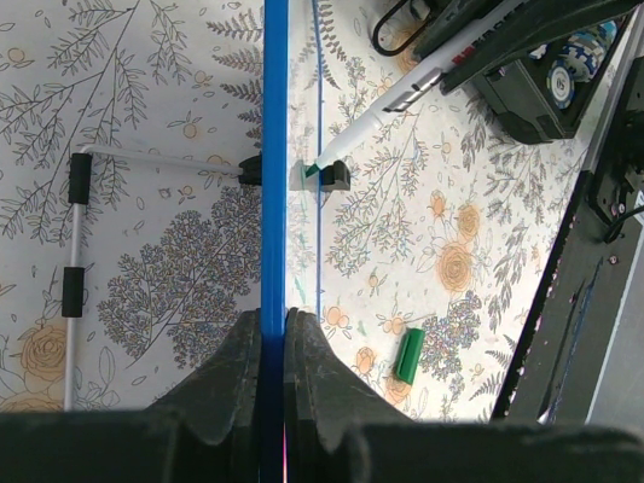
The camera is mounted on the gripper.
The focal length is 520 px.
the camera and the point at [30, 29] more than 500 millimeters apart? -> nope
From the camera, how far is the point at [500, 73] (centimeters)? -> The point at [500, 73] sits about 41.1 centimeters away.
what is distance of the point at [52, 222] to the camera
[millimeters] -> Roughly 261 millimeters from the viewpoint.
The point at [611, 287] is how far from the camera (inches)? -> Close to 22.6 inches.
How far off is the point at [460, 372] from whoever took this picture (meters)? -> I'd estimate 0.438 meters.
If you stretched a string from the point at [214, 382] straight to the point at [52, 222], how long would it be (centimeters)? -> About 21.4 centimeters, straight-line.
